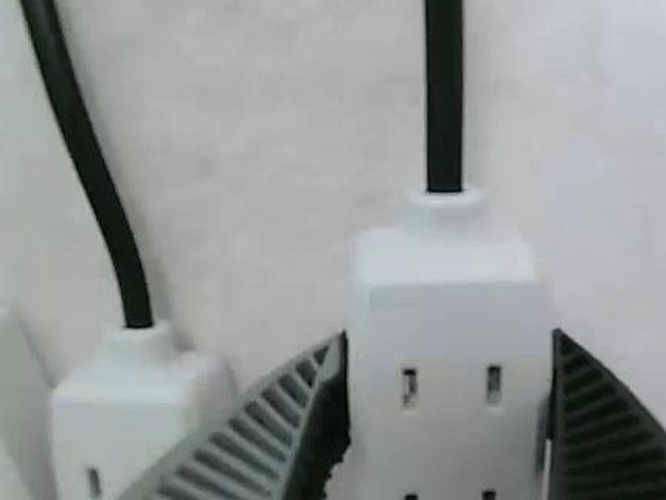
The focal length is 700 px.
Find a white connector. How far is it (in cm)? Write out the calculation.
Location: (450, 325)
Opposite edges: (350, 367), (550, 367)
Span in the image = 550 - 350 = 200 px
Actual span: about 3.1 cm
Distance = focal length * actual span / span in the image = 700 * 3.1 / 200 = 10.8 cm
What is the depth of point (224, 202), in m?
0.131
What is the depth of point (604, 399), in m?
0.108
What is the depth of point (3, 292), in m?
0.142
